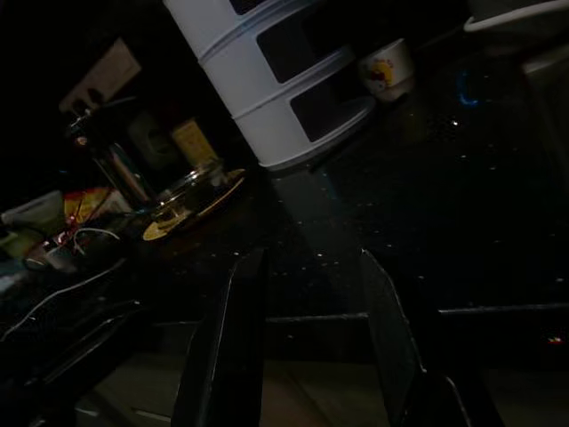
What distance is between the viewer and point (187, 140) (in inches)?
34.27

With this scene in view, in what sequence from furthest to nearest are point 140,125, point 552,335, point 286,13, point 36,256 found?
1. point 36,256
2. point 140,125
3. point 286,13
4. point 552,335

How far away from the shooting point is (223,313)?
7.5 cm

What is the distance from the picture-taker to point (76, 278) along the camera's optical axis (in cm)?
65.9

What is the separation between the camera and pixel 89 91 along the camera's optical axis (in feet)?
3.52

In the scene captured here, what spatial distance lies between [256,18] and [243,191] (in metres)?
0.27

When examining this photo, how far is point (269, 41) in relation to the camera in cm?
54.1

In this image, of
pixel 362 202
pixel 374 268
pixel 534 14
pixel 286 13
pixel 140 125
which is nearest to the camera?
pixel 374 268

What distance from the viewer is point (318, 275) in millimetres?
267

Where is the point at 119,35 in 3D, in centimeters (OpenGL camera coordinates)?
(-42.1, 44.3, -92.5)

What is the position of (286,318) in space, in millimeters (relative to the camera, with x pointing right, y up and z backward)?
(2, -74, -240)

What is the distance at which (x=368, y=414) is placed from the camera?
1.002 ft

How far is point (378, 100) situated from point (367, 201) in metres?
0.38

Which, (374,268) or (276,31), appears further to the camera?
(276,31)

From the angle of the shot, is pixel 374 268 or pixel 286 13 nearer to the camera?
pixel 374 268

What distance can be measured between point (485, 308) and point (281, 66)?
1.559ft

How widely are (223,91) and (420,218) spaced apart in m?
0.44

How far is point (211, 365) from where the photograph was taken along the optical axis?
0.07 metres

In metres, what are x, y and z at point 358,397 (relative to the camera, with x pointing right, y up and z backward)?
(0.063, -0.157, -0.296)

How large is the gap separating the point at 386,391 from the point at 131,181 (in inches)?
32.55

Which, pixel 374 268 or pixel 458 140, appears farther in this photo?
pixel 458 140

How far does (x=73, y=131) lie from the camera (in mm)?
725

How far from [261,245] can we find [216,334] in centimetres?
30.5
